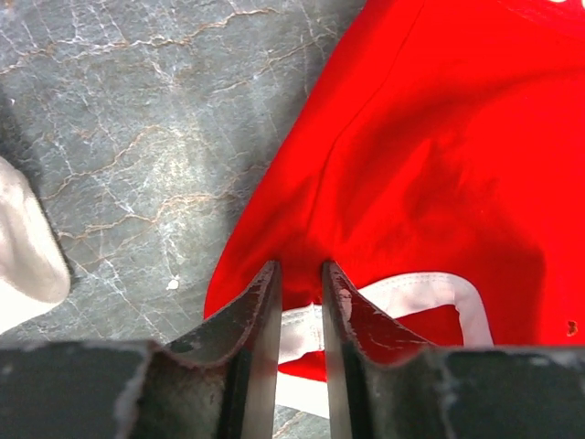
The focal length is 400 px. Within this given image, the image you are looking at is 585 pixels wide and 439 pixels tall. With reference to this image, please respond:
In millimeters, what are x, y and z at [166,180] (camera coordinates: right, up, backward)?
(-45, 14, -143)

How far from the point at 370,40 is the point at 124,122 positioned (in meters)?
0.088

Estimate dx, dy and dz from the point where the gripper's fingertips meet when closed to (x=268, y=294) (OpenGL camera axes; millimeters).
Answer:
(-10, -1, 40)

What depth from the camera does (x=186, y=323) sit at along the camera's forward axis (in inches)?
6.16

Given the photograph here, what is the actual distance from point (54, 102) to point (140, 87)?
0.029 m

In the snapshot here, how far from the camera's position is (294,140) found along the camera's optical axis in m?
0.138

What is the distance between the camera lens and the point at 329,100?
0.135 metres

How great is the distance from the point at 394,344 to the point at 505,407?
4.4 cm

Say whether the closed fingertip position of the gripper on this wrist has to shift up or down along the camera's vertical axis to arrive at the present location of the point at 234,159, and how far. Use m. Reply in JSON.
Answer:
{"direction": "up", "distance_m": 0.041}

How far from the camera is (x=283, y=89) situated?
0.139m

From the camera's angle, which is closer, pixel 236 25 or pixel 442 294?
pixel 236 25

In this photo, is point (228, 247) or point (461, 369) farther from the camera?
point (228, 247)

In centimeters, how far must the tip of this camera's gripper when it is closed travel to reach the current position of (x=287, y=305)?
1.6

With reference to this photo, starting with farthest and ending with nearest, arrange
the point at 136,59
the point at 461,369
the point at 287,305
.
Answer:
1. the point at 287,305
2. the point at 136,59
3. the point at 461,369

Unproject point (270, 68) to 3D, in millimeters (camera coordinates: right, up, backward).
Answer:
(-8, 52, -137)

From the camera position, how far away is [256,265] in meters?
0.150

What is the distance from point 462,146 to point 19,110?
15.4 centimetres

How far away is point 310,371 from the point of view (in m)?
0.160

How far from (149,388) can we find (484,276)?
149 mm

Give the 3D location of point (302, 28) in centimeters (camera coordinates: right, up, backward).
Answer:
(0.3, 6.5, -13.5)

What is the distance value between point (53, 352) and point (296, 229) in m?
0.116

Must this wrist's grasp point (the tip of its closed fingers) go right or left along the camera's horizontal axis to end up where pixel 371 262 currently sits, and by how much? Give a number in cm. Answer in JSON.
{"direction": "right", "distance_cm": 2.8}

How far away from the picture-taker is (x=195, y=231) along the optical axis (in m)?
0.148

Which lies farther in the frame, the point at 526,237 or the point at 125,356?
the point at 526,237

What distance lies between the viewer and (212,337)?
0.261 ft

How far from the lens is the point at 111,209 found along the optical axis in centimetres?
14.4

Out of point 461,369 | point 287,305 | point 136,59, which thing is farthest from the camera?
point 287,305
